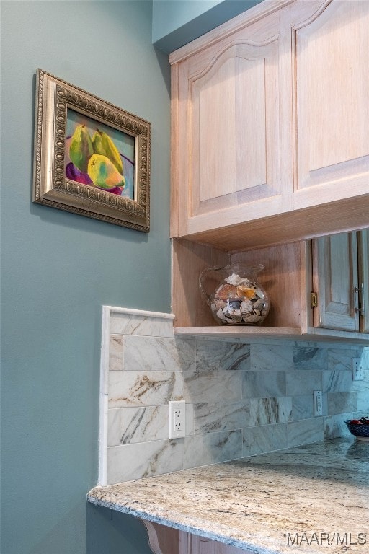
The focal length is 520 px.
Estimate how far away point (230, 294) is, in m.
1.648
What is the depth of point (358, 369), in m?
2.805
